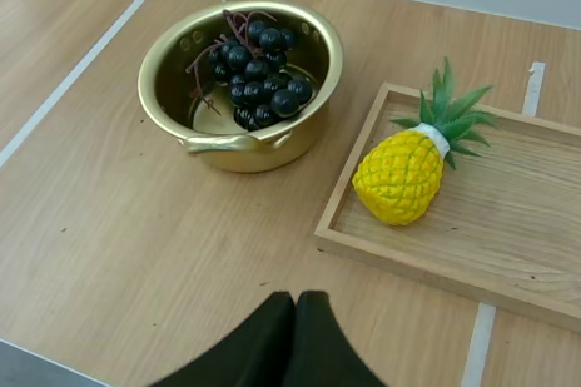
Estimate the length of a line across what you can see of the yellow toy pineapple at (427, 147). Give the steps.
True span ≈ 12.6 cm
Endpoints: (373, 214), (475, 90)
Span in pixels = √((475 - 373)² + (214 - 90)²) = 161 px
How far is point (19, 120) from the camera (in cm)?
46.9
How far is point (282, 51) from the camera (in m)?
0.434
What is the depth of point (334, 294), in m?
0.355
